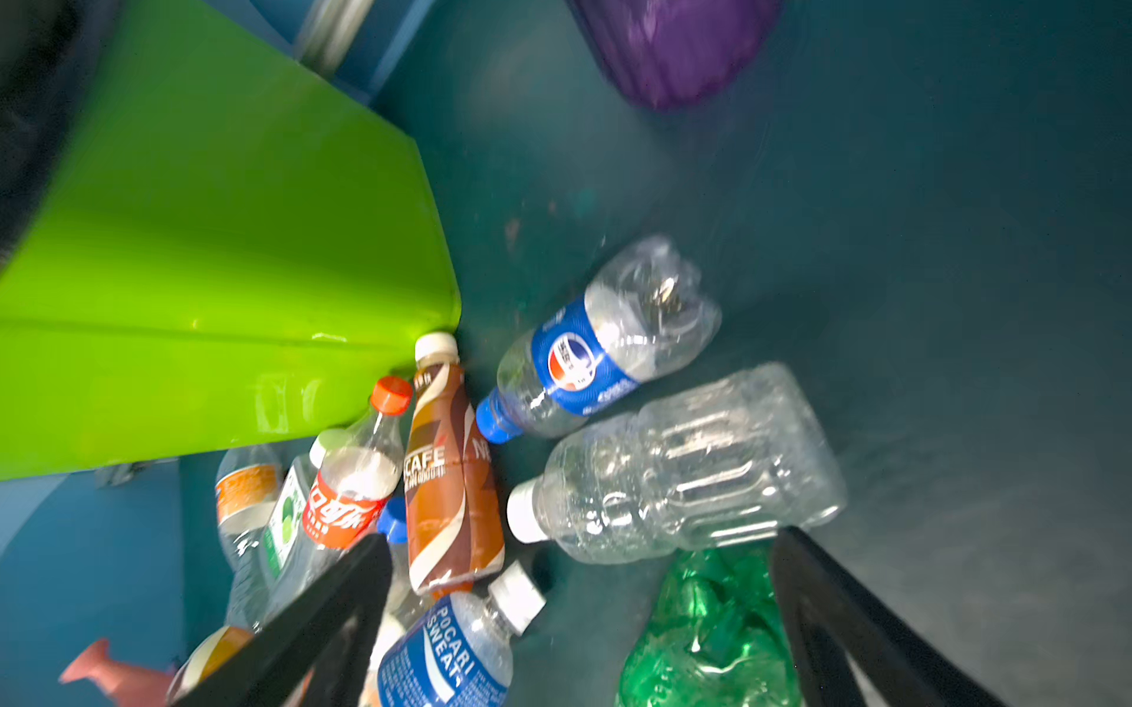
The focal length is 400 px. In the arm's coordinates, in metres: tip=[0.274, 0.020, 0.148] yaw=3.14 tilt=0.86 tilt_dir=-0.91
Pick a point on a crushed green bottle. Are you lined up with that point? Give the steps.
Crushed green bottle: at (706, 625)
Going straight down, the gripper lands at: (682, 489)
Gap right in the image ≈ 0.002 m
Gap up in the image ≈ -0.051 m
Image right, in the arm's axes = (cos(yaw), sin(yaw)) = (cos(3.14), sin(3.14)) = (-1.000, 0.002)
Image up, in the arm's axes = (-sin(yaw), cos(yaw)) = (-0.002, -1.000)
Move = gap right * image right + gap up * image up = 0.002 * (-1.000, 0.002) + (-0.051) * (-0.002, -1.000) = (-0.002, 0.051) m
Goal = tip + move = (0.274, 0.020) + (-0.002, 0.051) = (0.272, 0.071) m
Distance to move = sqrt((-0.002)^2 + 0.051^2) = 0.051 m
Lined up (within 0.02 m)? 0.051 >= 0.02, so no
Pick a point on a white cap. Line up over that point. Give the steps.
White cap: at (526, 512)
Going straight down, the gripper lands at: (682, 489)
Gap right in the image ≈ -0.092 m
Gap up in the image ≈ -0.023 m
Image right, in the arm's axes = (cos(yaw), sin(yaw)) = (cos(3.14), sin(3.14)) = (-1.000, 0.002)
Image up, in the arm's axes = (-sin(yaw), cos(yaw)) = (-0.002, -1.000)
Move = gap right * image right + gap up * image up = -0.092 * (-1.000, 0.002) + (-0.023) * (-0.002, -1.000) = (0.092, 0.023) m
Goal = tip + move = (0.274, 0.020) + (0.092, 0.023) = (0.366, 0.043) m
Distance to move = sqrt(0.092^2 + 0.023^2) = 0.095 m
Lined up before moving (within 0.02 m)? 0.095 >= 0.02, so no
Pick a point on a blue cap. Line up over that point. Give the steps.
Blue cap: at (498, 420)
Going straight down, the gripper lands at: (682, 489)
Gap right in the image ≈ -0.120 m
Gap up in the image ≈ 0.023 m
Image right, in the arm's axes = (cos(yaw), sin(yaw)) = (cos(3.14), sin(3.14)) = (-1.000, 0.002)
Image up, in the arm's axes = (-sin(yaw), cos(yaw)) = (-0.002, -1.000)
Move = gap right * image right + gap up * image up = -0.120 * (-1.000, 0.002) + 0.023 * (-0.002, -1.000) = (0.120, -0.023) m
Goal = tip + move = (0.274, 0.020) + (0.120, -0.023) = (0.394, -0.003) m
Distance to move = sqrt(0.120^2 + (-0.023)^2) = 0.122 m
Lined up before moving (within 0.02 m)? 0.122 >= 0.02, so no
